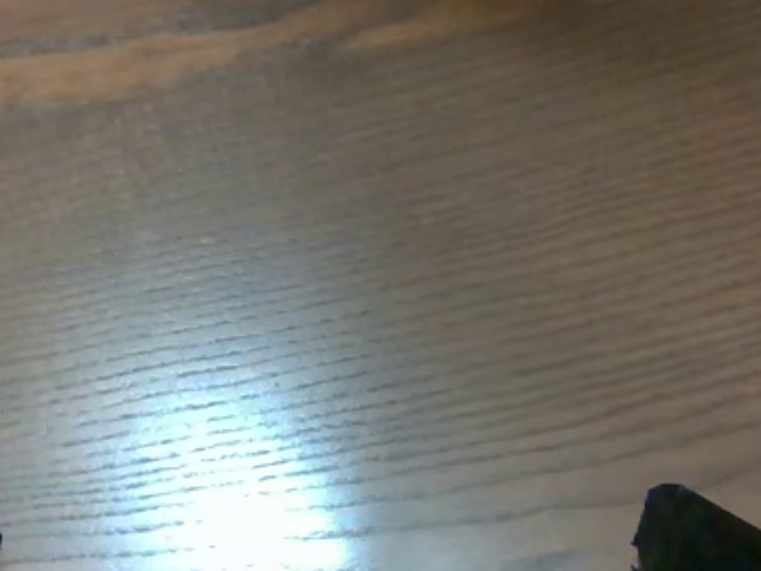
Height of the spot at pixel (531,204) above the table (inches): 0
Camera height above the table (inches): 9
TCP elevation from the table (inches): 5
